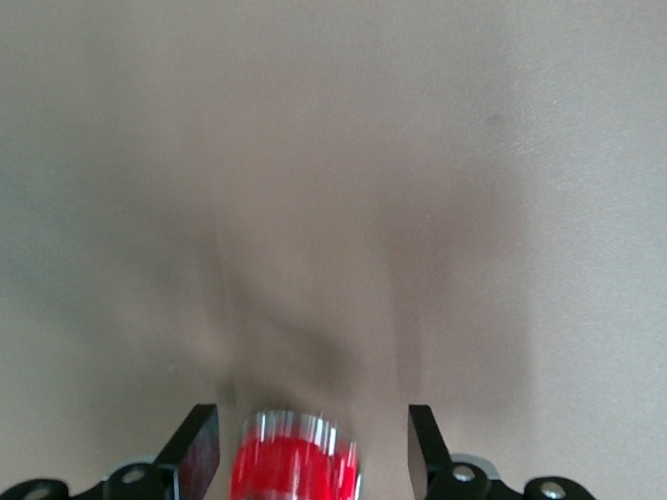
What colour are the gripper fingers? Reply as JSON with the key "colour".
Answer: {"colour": "black"}
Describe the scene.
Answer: Two black gripper fingers reach in from the bottom edge of the view, over a plain, light greyish-beige surface. Between them is a shiny red object with a clear or silvery rim, slightly blurred. Soft shadows fall across the surface.
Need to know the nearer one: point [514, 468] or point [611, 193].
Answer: Point [611, 193].
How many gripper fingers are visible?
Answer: Two gripper fingers are visible.
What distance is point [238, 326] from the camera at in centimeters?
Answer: 17.1 cm.
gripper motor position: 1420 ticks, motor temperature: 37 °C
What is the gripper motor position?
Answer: The gripper motor position is 1420 ticks.
